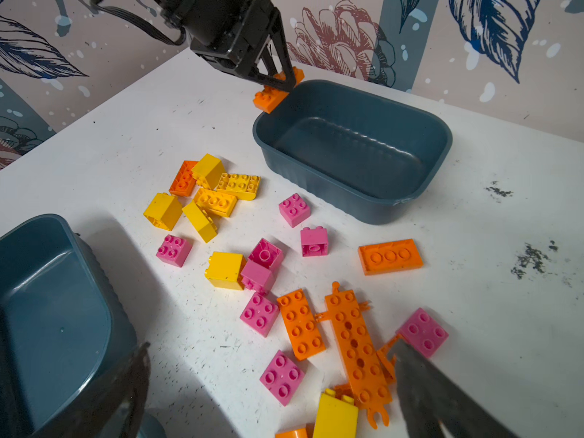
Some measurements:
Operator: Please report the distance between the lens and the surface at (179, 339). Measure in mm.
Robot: ~277 millimetres
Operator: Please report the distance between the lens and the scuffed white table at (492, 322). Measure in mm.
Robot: ~268 millimetres
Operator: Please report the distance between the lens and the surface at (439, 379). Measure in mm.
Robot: ~77 millimetres
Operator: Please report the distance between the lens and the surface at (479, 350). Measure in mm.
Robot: ~255 millimetres
